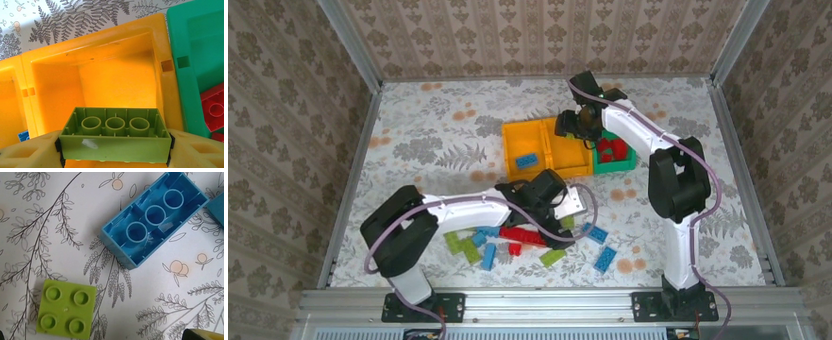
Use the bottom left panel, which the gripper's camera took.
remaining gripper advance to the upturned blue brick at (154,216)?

57 mm

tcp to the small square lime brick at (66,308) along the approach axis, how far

22 mm

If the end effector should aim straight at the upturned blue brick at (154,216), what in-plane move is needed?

right 40 mm, then up 48 mm

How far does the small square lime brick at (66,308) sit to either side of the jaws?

left 15 mm

